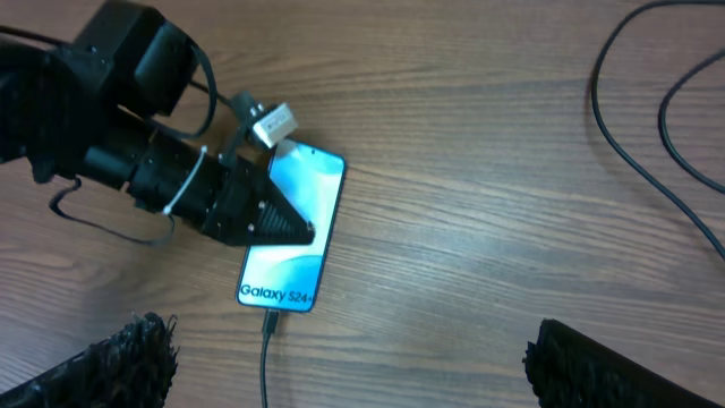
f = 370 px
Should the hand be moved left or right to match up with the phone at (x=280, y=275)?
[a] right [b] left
[b] left

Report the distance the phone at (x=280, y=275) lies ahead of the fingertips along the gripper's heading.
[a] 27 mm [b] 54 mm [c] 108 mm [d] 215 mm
[d] 215 mm

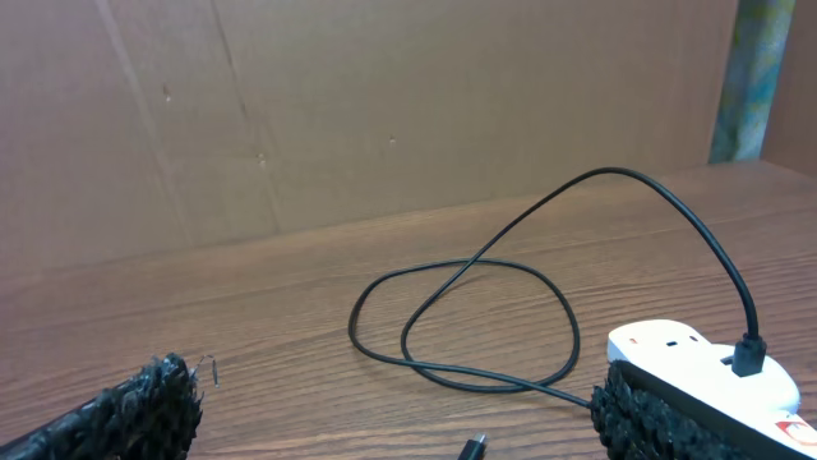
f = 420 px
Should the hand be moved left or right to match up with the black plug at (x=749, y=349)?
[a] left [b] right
[b] right

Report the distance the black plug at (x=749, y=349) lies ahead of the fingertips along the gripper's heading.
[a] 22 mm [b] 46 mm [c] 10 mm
[b] 46 mm

